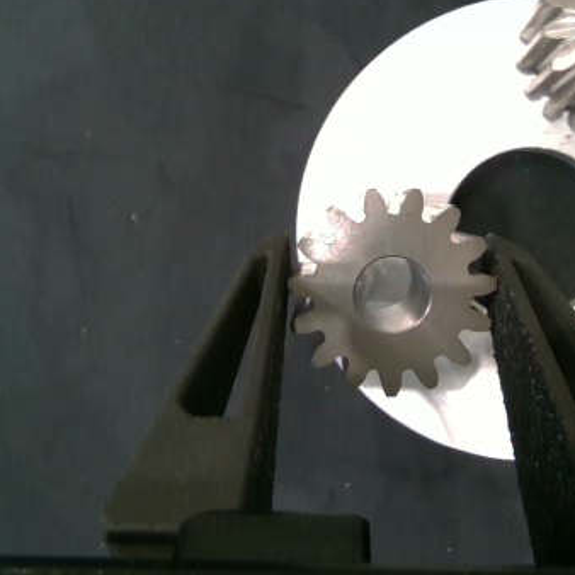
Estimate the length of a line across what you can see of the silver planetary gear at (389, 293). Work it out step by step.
True size ≈ 3.9 cm
Edges: (295, 293), (487, 293)
Apparent size = 487 - 295 = 192 px
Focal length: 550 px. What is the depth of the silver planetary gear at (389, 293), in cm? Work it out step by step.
Distance from the camera = focal length × true size / apparent size = 550 × 3.9 / 192 = 11.2 cm
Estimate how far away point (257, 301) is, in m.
0.10
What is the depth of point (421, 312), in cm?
11.2
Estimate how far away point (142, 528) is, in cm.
6.4
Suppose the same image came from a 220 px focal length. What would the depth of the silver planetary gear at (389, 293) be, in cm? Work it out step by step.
Distance from the camera = focal length × true size / apparent size = 220 × 3.9 / 192 = 4.5 cm
